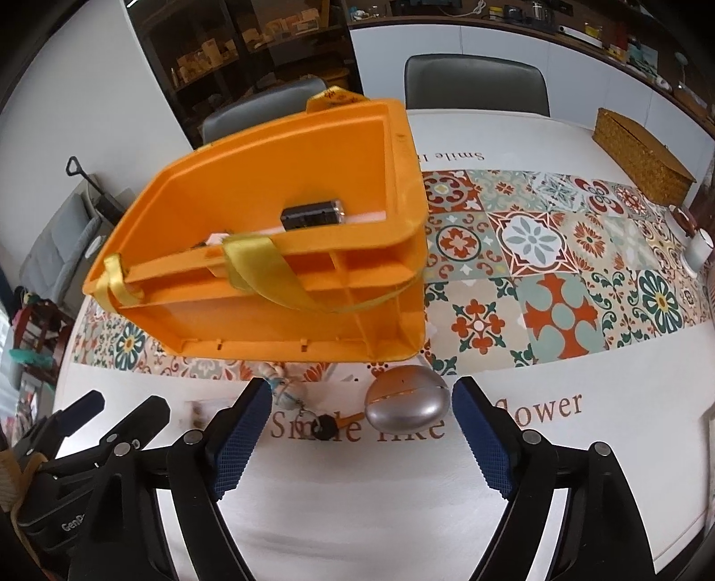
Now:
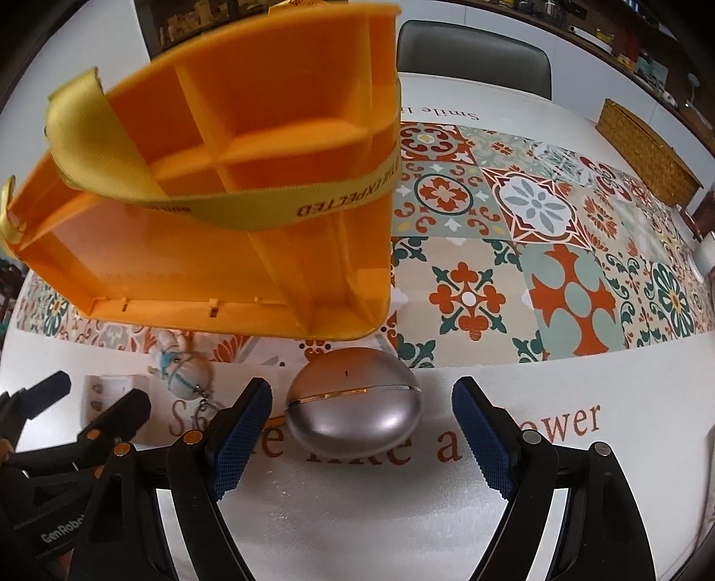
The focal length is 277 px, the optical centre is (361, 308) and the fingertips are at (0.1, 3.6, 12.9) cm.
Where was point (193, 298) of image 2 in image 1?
[284, 338]
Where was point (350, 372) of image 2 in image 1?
[404, 381]
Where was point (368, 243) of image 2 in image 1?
[410, 299]
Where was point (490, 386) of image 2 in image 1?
[493, 385]
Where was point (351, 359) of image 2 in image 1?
[404, 372]
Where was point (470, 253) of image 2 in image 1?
[479, 291]
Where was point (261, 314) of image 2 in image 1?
[340, 348]
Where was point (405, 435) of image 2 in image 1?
[440, 417]
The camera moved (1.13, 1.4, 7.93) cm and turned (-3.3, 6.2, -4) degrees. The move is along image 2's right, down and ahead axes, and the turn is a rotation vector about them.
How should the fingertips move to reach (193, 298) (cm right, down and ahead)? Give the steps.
Match in image 1: (284, 338)
Lens distortion: too large to triangulate
Depth ~ 14.7 cm
Right of the camera ~ -10.4 cm
Down from the camera ~ -0.6 cm
Offset = (right, down, depth) - fingertips = (-10.4, -0.6, 14.7) - (0.1, 3.6, 12.9) = (-10.5, -4.2, 1.8) cm
Between the fingers? no
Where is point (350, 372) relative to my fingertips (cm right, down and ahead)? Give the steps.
Match in image 1: (404, 381)
Lens distortion: too large to triangulate
Depth ~ 11.8 cm
Right of the camera = (x - centre x) * depth / focal length = (350 - 361) * 11.8 / 277 = -0.5 cm
Down from the camera = (y - centre y) * depth / focal length = (372 - 308) * 11.8 / 277 = 2.7 cm
Offset = (right, down, depth) - fingertips = (-0.5, 2.7, 11.8) - (0.1, 3.6, 12.9) = (-0.6, -0.9, -1.1) cm
Between the fingers? maybe
